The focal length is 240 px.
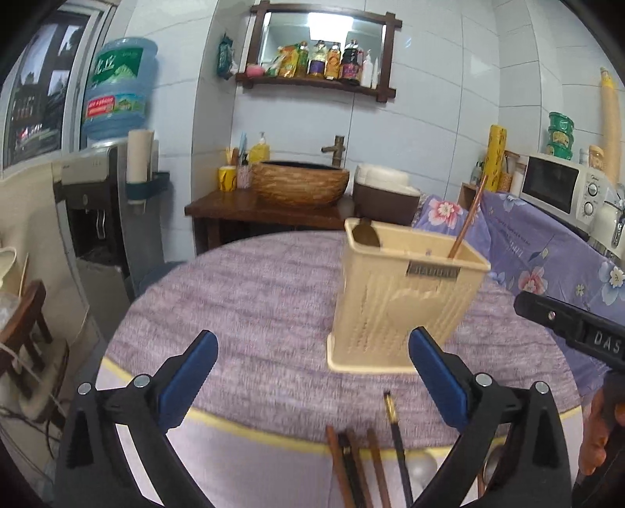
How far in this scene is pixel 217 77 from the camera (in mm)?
712

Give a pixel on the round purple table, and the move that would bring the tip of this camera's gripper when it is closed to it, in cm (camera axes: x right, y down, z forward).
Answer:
(242, 297), offset (-10.7, 1.9, 22.1)

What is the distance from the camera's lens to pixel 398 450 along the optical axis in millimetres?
162

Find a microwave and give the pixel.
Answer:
[563, 188]

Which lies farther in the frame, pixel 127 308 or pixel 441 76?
pixel 441 76

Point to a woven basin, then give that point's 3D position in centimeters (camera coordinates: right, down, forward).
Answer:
(301, 188), at (-3.9, -24.3, 75.8)

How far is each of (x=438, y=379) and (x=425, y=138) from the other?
1293mm

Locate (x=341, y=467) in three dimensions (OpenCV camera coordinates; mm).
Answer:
(24, 175, 148)

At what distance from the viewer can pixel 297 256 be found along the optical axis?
48.9 cm

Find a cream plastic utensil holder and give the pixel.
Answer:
(395,301)

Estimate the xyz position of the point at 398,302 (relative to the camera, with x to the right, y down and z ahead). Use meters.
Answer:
(0.075, 0.035, 0.200)

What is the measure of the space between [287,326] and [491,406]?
0.279 m

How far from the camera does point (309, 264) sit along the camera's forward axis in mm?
464

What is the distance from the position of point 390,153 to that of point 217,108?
0.850 metres

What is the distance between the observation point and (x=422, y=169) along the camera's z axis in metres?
1.107

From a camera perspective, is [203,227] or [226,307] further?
[203,227]

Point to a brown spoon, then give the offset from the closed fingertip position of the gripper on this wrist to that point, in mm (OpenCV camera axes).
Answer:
(367, 233), offset (55, -63, 104)

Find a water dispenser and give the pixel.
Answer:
(102, 203)

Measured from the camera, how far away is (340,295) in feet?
0.755

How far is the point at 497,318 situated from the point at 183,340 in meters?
0.525

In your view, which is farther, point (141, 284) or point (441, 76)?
point (441, 76)

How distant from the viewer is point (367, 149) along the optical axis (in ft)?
3.533

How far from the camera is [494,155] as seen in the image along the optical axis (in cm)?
83.9
